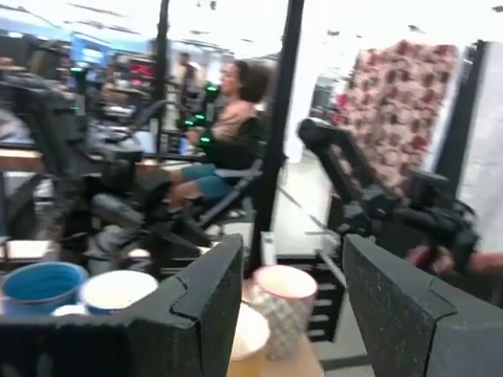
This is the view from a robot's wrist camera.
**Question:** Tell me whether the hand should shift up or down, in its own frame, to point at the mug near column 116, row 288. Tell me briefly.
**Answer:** Shift down.

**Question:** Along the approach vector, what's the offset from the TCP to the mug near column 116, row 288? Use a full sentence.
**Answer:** Along the gripper's pointing direction, the mug near column 116, row 288 lies ahead of the fingertips by 9.1 in.

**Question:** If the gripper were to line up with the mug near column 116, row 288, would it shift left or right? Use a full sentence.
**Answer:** The lateral correction needed for the mug near column 116, row 288 is to the left.

